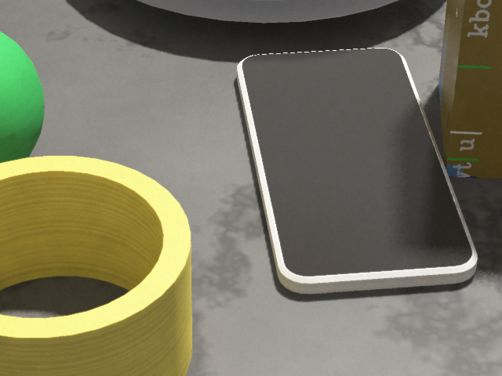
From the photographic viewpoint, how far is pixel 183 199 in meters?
0.60

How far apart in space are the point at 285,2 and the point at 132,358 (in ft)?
0.87

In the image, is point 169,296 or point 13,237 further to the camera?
point 13,237

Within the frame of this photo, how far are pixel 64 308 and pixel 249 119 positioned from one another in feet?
0.42

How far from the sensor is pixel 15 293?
1.827 feet

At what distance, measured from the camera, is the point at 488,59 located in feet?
1.90

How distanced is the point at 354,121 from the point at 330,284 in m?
0.10

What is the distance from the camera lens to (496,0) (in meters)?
0.56

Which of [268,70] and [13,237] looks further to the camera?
[268,70]

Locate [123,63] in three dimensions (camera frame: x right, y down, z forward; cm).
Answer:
(-5.6, -5.5, 67.8)

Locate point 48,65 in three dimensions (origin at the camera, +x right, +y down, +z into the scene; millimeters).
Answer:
(-89, -54, 677)

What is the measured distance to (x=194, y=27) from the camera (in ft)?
2.31

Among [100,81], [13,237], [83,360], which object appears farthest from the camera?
[100,81]

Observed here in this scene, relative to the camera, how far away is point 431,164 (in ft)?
2.00

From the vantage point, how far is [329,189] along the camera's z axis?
1.950 feet

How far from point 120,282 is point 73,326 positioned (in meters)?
0.09

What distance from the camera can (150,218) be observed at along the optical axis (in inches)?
20.68

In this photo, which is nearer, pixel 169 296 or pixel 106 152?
pixel 169 296

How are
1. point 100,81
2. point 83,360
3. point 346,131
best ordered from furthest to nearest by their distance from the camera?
point 100,81 → point 346,131 → point 83,360

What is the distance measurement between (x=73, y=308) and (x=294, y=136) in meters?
0.12

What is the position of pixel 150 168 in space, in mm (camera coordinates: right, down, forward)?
(-40, -8, 618)

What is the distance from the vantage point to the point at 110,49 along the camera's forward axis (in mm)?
687

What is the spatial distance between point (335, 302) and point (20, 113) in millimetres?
136
